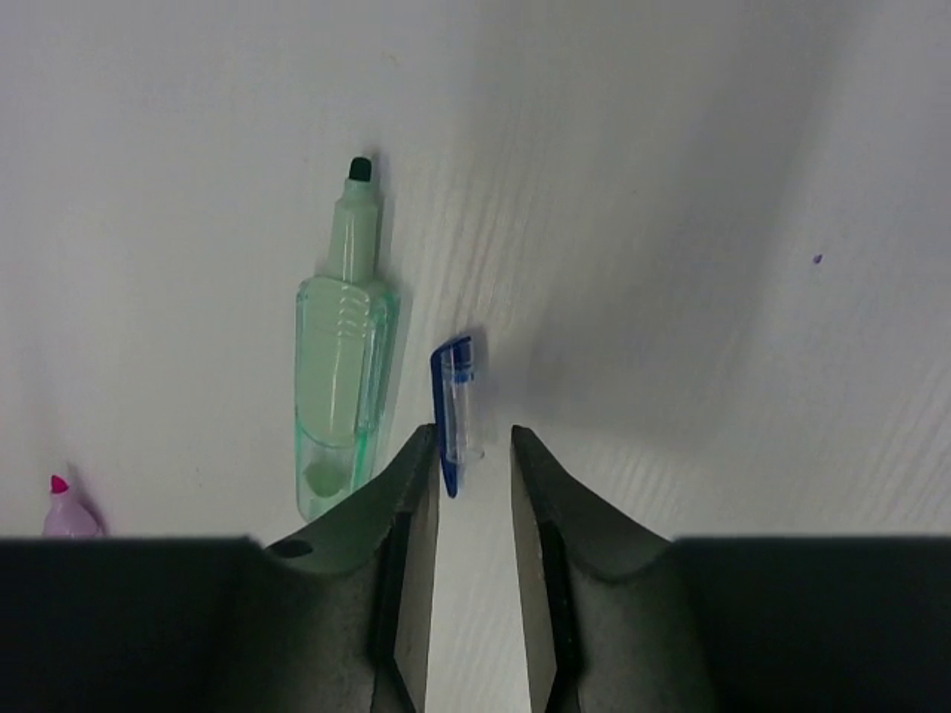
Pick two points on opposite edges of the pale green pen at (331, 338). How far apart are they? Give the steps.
True size: about 2.7 cm
Edges: (295, 338), (392, 340)
Apparent size = sqrt((392 - 295)^2 + (340 - 338)^2) = 97 px
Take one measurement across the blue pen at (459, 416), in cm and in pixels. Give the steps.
True size: about 1.0 cm
Edges: (436, 418), (473, 415)
Apparent size = sqrt((473 - 436)^2 + (418 - 415)^2) = 37 px
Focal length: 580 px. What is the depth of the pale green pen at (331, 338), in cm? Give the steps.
Depth = focal length * true size / apparent size = 580 * 2.7 / 97 = 16.1 cm
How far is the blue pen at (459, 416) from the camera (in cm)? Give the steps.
Depth = focal length * true size / apparent size = 580 * 1.0 / 37 = 15.7 cm
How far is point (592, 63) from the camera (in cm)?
12.5
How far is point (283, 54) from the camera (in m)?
0.145
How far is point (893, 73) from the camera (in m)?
0.110
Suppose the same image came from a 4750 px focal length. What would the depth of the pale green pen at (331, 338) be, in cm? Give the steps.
Depth = focal length * true size / apparent size = 4750 * 2.7 / 97 = 132.2 cm
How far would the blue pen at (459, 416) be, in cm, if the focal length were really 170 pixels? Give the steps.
Depth = focal length * true size / apparent size = 170 * 1.0 / 37 = 4.6 cm
